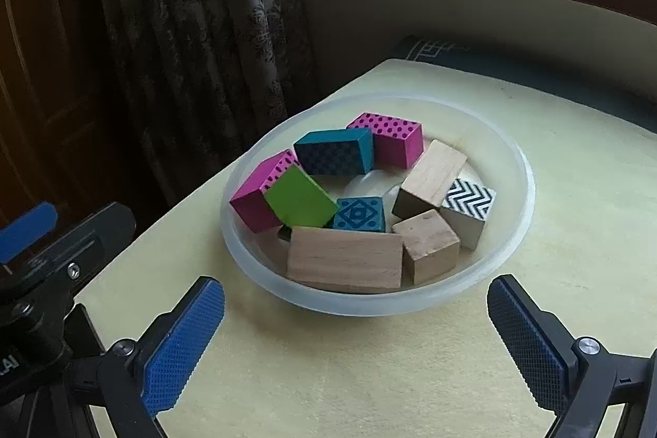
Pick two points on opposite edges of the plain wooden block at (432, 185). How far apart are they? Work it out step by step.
Actual size ~ 2.7 cm
Opposite edges: (409, 172), (446, 194)
Size in the image = sqrt((446 - 409)**2 + (194 - 172)**2) = 43 px
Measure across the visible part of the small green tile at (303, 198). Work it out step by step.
Actual size ~ 3.0 cm
Opposite edges: (281, 221), (318, 184)
Size in the image = sqrt((318 - 281)**2 + (221 - 184)**2) = 52 px
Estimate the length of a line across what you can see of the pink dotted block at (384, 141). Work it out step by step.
Actual size ~ 3.7 cm
Opposite edges: (380, 163), (389, 116)
Size in the image = sqrt((389 - 380)**2 + (163 - 116)**2) = 48 px
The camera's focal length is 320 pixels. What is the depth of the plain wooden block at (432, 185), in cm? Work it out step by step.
Depth = focal length * actual size / size in the image = 320 * 2.7 / 43 = 20.1 cm
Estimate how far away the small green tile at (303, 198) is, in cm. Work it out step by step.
Depth = focal length * actual size / size in the image = 320 * 3.0 / 52 = 18.5 cm
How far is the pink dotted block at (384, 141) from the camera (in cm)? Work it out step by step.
Depth = focal length * actual size / size in the image = 320 * 3.7 / 48 = 24.7 cm
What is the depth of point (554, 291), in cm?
14.9
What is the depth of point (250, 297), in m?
0.172
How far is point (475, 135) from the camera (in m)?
0.253
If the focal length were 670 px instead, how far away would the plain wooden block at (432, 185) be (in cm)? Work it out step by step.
Depth = focal length * actual size / size in the image = 670 * 2.7 / 43 = 42.1 cm
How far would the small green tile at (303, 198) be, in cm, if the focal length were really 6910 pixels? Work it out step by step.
Depth = focal length * actual size / size in the image = 6910 * 3.0 / 52 = 398.7 cm
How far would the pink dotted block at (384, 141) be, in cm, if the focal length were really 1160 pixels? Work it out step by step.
Depth = focal length * actual size / size in the image = 1160 * 3.7 / 48 = 89.4 cm
